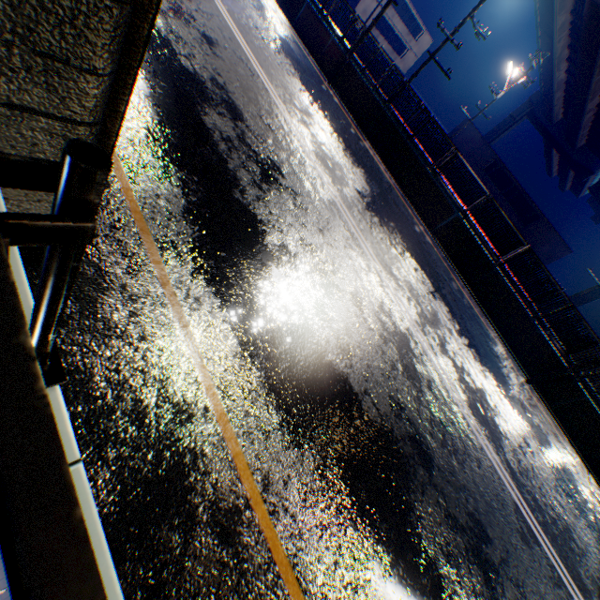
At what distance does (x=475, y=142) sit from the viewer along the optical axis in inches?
1361

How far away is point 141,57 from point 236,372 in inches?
127

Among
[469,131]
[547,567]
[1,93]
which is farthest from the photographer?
[469,131]

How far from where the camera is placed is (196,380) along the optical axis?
333cm

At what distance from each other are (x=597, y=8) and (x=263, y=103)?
88.1ft

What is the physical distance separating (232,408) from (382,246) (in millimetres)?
7036

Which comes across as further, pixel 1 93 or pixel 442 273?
pixel 442 273

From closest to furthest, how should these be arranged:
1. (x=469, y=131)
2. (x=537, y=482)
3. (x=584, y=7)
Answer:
(x=537, y=482) → (x=584, y=7) → (x=469, y=131)

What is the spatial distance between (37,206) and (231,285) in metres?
2.28

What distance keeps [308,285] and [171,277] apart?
2552 millimetres

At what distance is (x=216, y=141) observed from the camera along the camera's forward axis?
19.6ft

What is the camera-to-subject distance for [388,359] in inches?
240

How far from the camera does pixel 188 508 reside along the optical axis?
8.87 feet

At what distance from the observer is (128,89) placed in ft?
8.98

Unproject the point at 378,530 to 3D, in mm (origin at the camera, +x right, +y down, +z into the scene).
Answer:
(1017, 2991, 3898)

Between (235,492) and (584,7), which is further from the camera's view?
(584,7)

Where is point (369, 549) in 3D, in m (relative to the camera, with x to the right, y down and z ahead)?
(0.86, 3.06, 3.68)

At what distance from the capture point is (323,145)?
1012cm

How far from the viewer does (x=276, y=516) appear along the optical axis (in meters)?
3.16

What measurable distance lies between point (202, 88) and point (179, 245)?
186 inches

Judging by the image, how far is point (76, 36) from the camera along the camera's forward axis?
165 centimetres

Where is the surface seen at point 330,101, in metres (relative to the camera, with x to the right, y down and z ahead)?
(1.40, -9.14, 13.83)

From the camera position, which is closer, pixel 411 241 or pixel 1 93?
pixel 1 93
